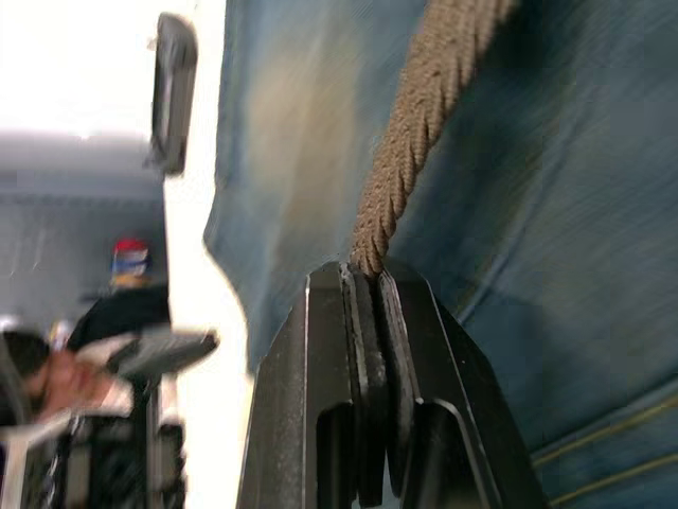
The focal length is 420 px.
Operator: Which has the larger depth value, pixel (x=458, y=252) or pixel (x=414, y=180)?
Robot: Pixel (x=458, y=252), I'd say.
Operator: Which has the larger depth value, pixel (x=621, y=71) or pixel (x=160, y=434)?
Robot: Pixel (x=160, y=434), I'd say.
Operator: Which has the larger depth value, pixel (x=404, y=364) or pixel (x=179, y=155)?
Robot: Pixel (x=179, y=155), I'd say.
